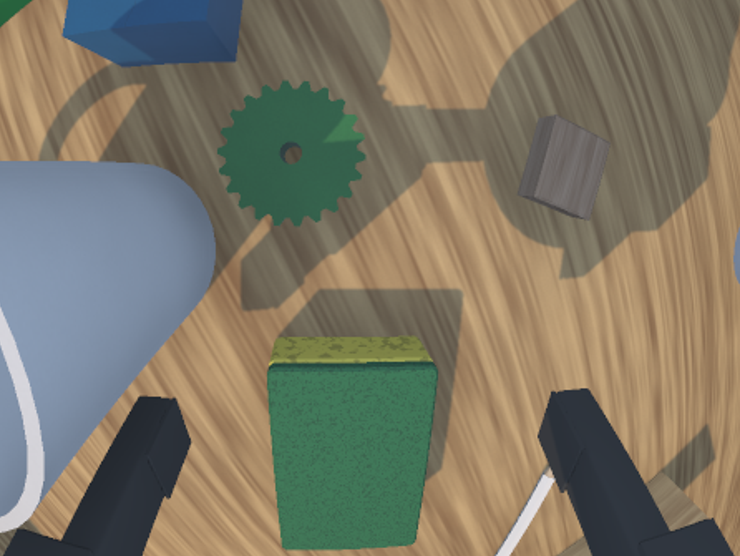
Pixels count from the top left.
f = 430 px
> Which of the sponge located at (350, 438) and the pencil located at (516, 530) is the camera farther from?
The pencil
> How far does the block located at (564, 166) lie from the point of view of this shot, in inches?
5.7 inches
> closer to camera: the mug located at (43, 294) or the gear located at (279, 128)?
The mug
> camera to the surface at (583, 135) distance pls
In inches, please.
5.6 inches
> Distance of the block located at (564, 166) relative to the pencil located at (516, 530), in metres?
0.186 metres
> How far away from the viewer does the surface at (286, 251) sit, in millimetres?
157 millimetres
